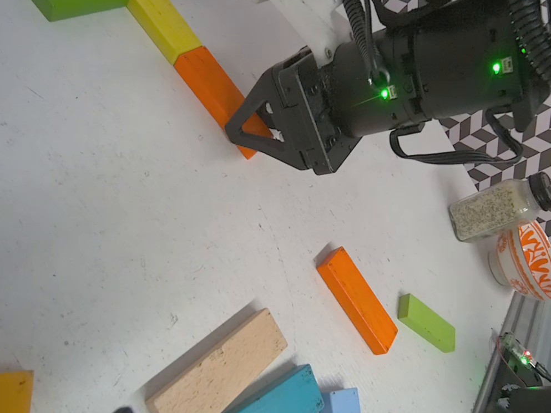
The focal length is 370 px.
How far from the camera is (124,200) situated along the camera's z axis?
238 millimetres

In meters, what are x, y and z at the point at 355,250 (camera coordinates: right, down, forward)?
(0.078, 0.039, 0.354)

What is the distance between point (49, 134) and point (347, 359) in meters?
0.26

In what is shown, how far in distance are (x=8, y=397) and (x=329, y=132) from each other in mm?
209

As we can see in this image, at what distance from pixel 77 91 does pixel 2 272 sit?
0.11m

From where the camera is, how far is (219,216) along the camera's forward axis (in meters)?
0.28

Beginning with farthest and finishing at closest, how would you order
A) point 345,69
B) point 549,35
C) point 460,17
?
1. point 345,69
2. point 460,17
3. point 549,35

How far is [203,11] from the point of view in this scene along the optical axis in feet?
1.11

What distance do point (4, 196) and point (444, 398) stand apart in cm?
38.7

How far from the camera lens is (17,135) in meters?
0.21

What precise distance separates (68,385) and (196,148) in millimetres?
162

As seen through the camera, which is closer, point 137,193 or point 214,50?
point 137,193

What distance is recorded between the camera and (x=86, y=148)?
23.5 centimetres

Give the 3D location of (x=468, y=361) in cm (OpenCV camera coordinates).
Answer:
(21.0, 15.8, 40.0)

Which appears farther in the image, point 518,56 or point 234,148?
point 234,148

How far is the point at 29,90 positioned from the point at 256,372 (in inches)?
8.40

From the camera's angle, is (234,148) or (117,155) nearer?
(117,155)

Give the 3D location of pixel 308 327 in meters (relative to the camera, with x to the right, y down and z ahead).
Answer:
(0.027, 0.089, 0.291)

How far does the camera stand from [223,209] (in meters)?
0.28

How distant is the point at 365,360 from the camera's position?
0.31 m

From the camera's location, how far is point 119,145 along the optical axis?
0.25m

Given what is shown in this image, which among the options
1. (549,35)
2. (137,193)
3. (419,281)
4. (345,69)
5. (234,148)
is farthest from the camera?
(419,281)

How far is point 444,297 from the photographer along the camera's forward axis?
0.41 meters
